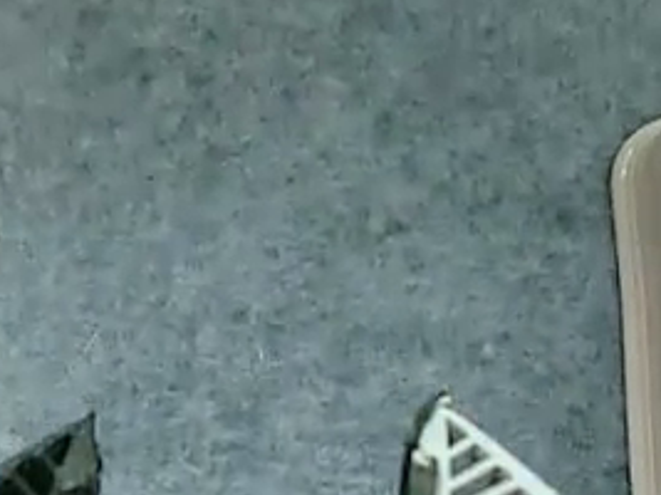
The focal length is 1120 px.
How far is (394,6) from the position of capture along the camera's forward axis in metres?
0.30

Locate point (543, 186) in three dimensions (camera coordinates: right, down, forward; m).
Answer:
(0.053, -0.015, 0.296)

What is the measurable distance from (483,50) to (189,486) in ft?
0.45

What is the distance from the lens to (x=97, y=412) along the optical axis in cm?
27.8

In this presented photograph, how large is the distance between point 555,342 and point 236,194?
0.09 meters

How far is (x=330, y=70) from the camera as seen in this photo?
300 mm

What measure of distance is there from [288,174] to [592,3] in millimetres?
91

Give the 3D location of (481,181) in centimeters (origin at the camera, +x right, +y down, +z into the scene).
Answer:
(3.8, -1.7, 29.6)

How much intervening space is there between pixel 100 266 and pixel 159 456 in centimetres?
5.2

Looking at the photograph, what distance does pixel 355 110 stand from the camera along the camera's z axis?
298 mm

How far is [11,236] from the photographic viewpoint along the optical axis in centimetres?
28.6

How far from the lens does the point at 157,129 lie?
0.29 m

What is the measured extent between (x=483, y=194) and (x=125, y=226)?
0.09 meters

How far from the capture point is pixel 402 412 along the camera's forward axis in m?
0.28

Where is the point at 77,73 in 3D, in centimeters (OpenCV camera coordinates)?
(-6.8, -4.7, 29.7)

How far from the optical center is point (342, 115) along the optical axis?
29.8 centimetres

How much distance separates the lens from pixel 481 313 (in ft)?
0.95

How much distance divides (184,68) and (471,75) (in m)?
0.07
